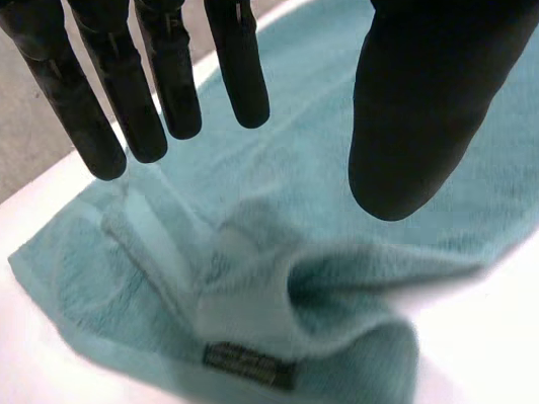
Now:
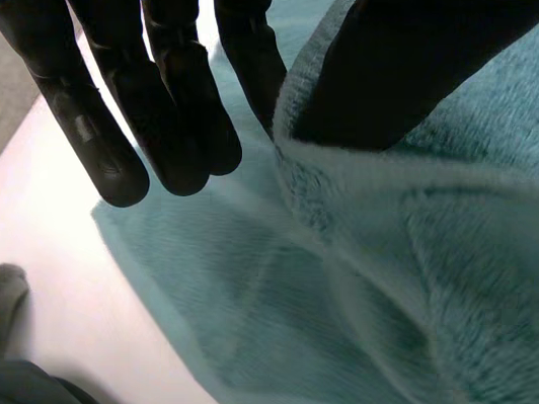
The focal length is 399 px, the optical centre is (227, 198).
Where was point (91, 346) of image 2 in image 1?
[5, 393]
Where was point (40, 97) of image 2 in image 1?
[74, 150]
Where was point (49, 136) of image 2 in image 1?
[65, 185]
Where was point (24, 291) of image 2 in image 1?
out of view
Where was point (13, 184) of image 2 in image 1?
[17, 217]
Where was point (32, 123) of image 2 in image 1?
[58, 169]
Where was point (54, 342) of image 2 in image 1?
out of view
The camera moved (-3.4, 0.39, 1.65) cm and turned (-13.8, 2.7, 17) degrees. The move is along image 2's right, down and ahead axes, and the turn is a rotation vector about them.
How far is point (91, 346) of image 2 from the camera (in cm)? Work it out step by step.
Same point in image 1: (5, 393)
Lens distortion: small
Corrected for the turn = (5, 393) rotated by (13.8, -2.7, -17) degrees = (52, 342)
Parallax in x = 52 - 91 = -39 px
Pixels from centre = 52 - 227 = -175 px
Depth = (focal length × move right - pixels from centre × move ahead) / parallax = (399 × (-3.4) - (-175) × 1.65) / (-39) = (-1356.6 - (-288.75)) / (-39) = -1067.85 / (-39) = 27.4 cm
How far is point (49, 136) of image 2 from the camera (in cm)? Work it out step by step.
Same point in image 1: (65, 185)
Lens distortion: small
Corrected for the turn = (65, 185) rotated by (13.8, -2.7, -17) degrees = (28, 140)
Parallax in x = 28 - 49 = -21 px
Pixels from centre = 28 - 227 = -199 px
Depth = (focal length × move right - pixels from centre × move ahead) / parallax = (399 × (-3.4) - (-199) × 1.65) / (-21) = (-1356.6 - (-328.35)) / (-21) = -1028.25 / (-21) = 49.0 cm
